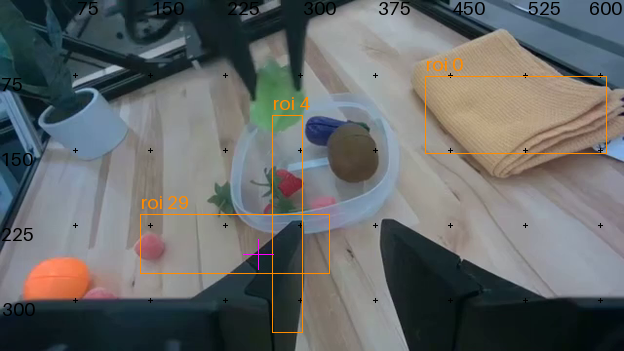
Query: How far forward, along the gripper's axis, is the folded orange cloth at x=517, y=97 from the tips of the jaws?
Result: 24.8 centimetres
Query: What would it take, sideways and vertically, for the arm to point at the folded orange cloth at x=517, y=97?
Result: Right by 20.5 centimetres and up by 1.8 centimetres
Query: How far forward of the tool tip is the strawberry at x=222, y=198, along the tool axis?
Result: 22.4 centimetres
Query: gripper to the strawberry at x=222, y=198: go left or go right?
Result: Left
